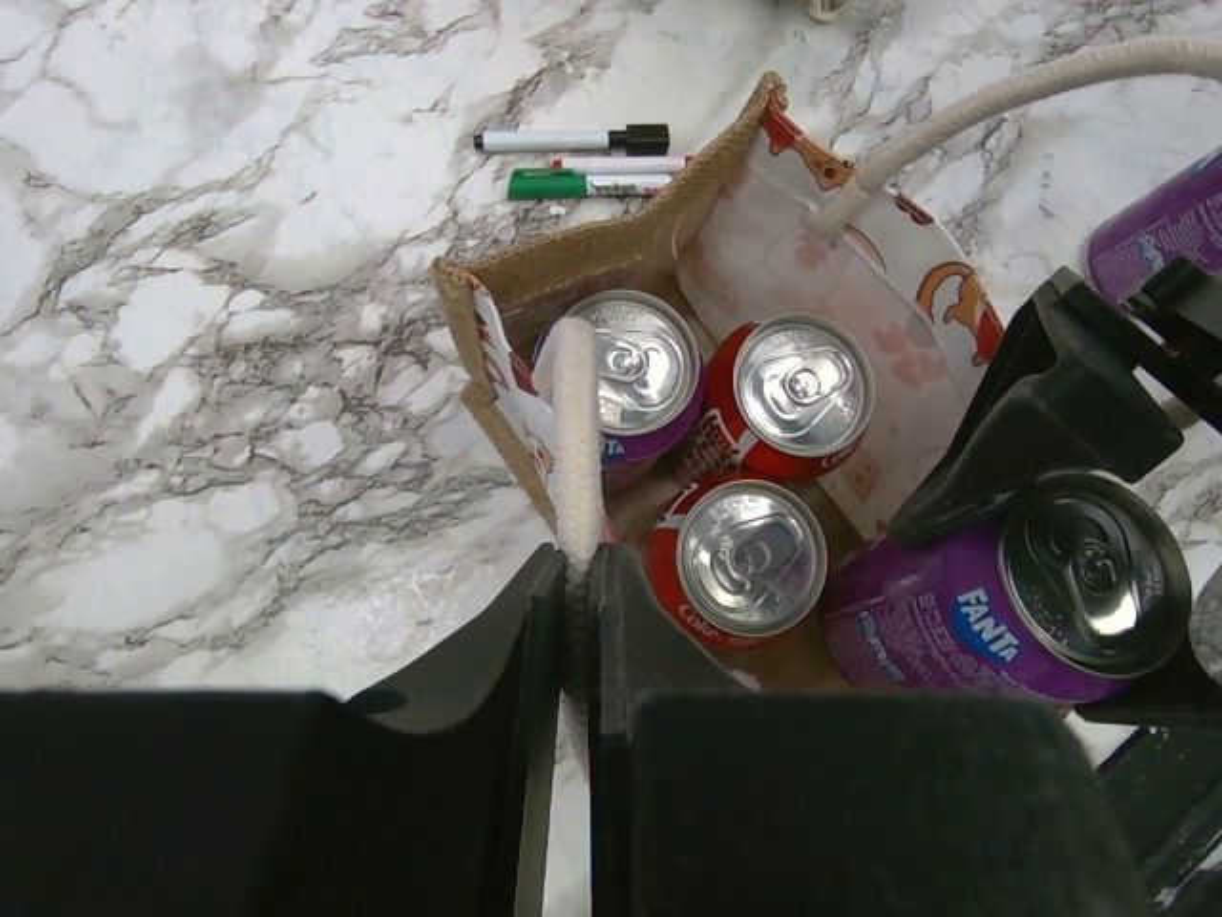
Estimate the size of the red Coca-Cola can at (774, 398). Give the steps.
Physical size: about 6.0 cm
Edges: (707, 398), (875, 398)
Apparent size = 875 - 707 = 168 px
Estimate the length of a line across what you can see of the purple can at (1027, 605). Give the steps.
Physical size: about 11.6 cm
Edges: (844, 674), (1178, 549)
Apparent size = sqrt((1178 - 844)^2 + (674 - 549)^2) = 357 px
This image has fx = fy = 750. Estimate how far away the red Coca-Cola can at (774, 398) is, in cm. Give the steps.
Depth = focal length * physical size / apparent size = 750 * 6.0 / 168 = 26.8 cm
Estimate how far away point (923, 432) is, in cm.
28.8
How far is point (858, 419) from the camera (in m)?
0.269
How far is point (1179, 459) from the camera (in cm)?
41.7
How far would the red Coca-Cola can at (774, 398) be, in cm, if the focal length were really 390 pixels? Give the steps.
Depth = focal length * physical size / apparent size = 390 * 6.0 / 168 = 13.9 cm
